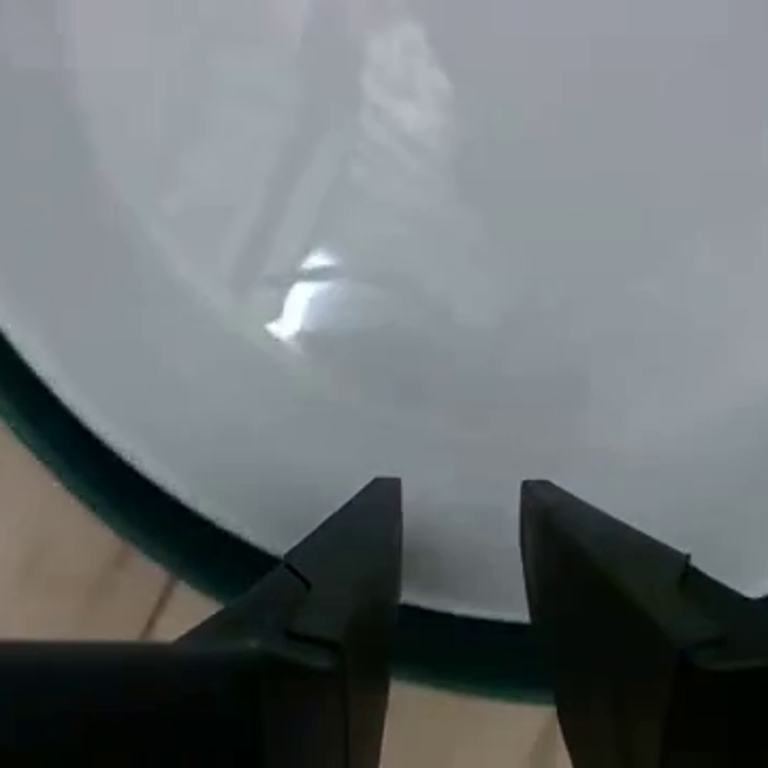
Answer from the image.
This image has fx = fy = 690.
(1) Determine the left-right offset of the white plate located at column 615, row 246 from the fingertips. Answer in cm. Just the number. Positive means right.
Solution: 3.7
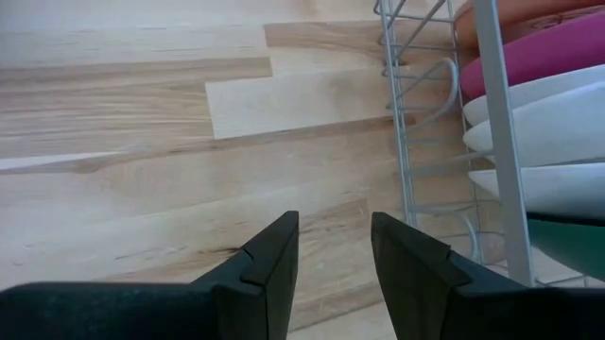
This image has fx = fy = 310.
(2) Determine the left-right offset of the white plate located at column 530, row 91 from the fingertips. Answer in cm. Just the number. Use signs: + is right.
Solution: 11.4
